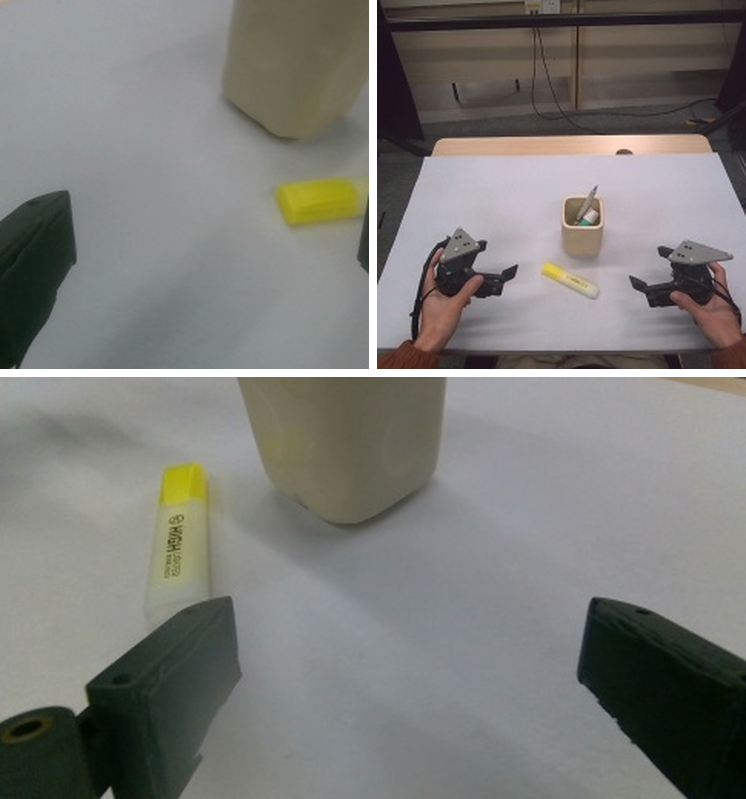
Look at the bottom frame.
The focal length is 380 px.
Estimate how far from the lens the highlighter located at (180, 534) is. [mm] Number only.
181
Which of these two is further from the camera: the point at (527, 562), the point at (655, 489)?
point at (655, 489)
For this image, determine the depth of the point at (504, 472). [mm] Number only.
228
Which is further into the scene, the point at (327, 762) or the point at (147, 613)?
point at (147, 613)
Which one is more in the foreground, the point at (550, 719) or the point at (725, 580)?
point at (550, 719)
